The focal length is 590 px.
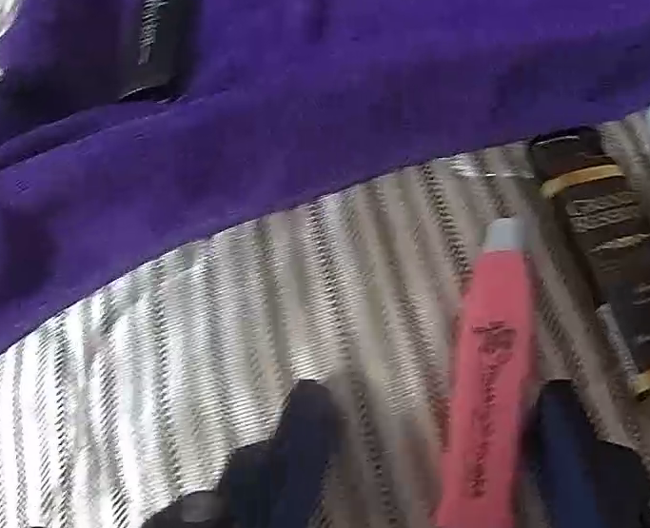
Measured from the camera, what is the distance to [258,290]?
0.490ft

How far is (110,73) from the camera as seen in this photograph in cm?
19.5

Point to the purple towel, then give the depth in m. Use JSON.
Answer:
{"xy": [394, 15], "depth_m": 0.191}

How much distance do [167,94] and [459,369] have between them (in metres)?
0.13

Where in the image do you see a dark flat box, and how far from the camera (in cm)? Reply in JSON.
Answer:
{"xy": [623, 253], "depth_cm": 12.3}

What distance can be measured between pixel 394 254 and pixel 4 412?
0.12m

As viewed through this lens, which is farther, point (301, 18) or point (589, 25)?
point (301, 18)

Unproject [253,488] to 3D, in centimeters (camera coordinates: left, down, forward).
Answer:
(1.2, 3.5, 8.8)

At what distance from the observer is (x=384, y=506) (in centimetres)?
11.6

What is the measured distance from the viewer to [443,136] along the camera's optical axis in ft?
0.49

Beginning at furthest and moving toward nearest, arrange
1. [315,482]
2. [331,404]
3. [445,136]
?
[445,136]
[331,404]
[315,482]

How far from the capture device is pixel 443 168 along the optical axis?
0.16 metres

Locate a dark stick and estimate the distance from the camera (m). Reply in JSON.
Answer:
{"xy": [151, 34], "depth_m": 0.194}

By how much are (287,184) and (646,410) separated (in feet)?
0.34

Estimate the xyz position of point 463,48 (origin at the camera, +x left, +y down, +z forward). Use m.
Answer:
(-0.032, -0.052, 0.132)

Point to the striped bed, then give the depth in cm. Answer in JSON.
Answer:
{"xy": [61, 443], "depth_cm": 13.7}

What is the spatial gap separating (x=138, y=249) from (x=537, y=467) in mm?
115

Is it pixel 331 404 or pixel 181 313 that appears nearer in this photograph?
pixel 331 404

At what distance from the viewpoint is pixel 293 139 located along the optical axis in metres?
0.14

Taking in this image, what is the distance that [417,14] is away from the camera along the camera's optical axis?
0.622ft

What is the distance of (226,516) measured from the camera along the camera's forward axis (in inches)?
3.18

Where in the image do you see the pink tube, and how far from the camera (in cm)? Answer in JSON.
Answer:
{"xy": [485, 424], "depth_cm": 11.1}
